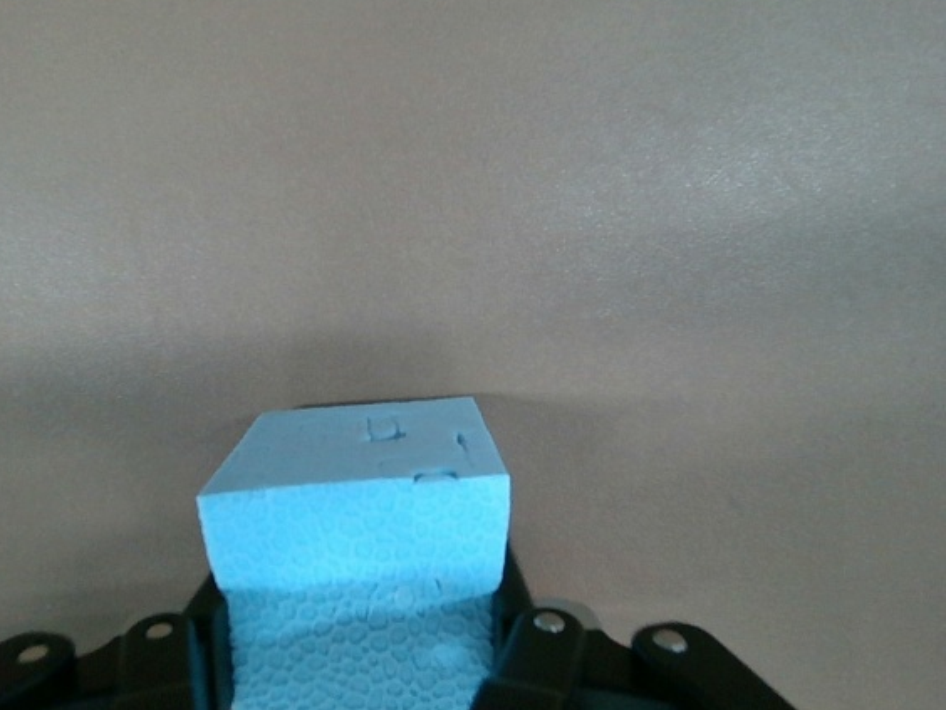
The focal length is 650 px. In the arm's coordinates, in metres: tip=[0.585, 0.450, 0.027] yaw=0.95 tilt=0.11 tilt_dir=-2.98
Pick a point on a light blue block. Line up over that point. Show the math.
Light blue block: at (359, 551)
Going straight down, the gripper lands at: (370, 563)
Gap right in the image ≈ 0.003 m
Gap up in the image ≈ 0.020 m
Image right, in the arm's axes = (cos(yaw), sin(yaw)) = (cos(0.95), sin(0.95)) = (0.582, 0.813)
Image up, in the arm's axes = (-sin(yaw), cos(yaw)) = (-0.813, 0.582)
Move = gap right × image right + gap up × image up = 0.003 × (0.582, 0.813) + 0.020 × (-0.813, 0.582) = (-0.015, 0.014) m
Goal = tip + move = (0.585, 0.450) + (-0.015, 0.014) = (0.570, 0.464) m
Distance to move = √((-0.015)² + 0.014²) = 0.021 m
Lined up to begin with (within 0.02 m)? 0.021 ≥ 0.02, so no
